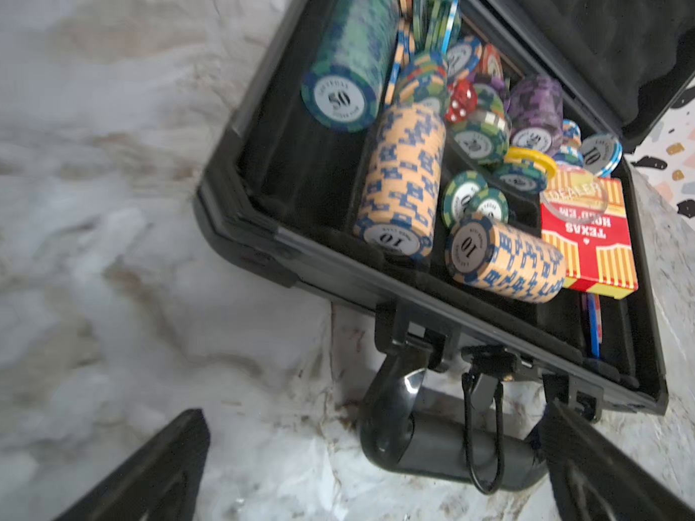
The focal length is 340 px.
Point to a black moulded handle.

(x=420, y=445)

